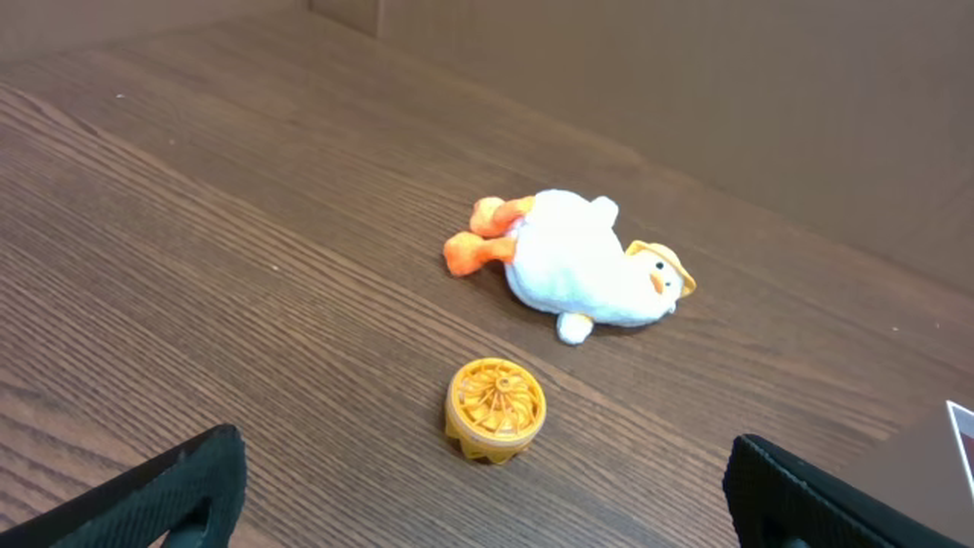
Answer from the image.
Input: What gripper opening do I need for the orange disc?
Output: 2.0 inches.
Input: The orange disc or the white duck: which one is nearer the camera?
Output: The orange disc.
